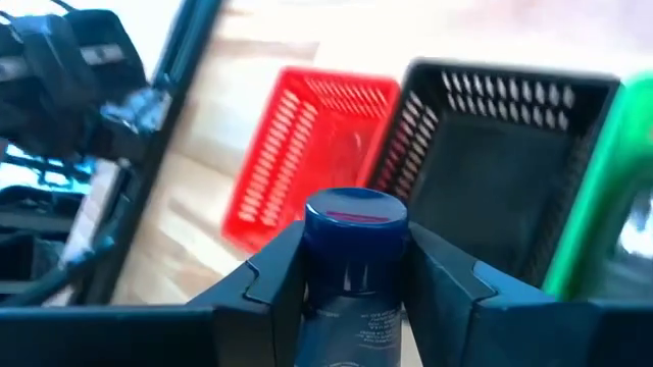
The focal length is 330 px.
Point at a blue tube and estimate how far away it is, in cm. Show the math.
Location: (357, 218)
Edges: (308, 276), (399, 281)
Apparent span = sqrt((399 - 308)^2 + (281 - 276)^2) = 91 px
True span ≈ 2.4 cm
Depth = focal length * true span / apparent span = 330 * 2.4 / 91 = 8.7 cm
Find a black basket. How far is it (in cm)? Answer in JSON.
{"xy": [493, 136], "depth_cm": 22.9}
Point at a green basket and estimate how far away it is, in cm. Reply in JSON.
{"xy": [619, 169], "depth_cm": 17.6}
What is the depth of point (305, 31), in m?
0.357
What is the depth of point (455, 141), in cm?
24.3
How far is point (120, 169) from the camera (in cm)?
46.1
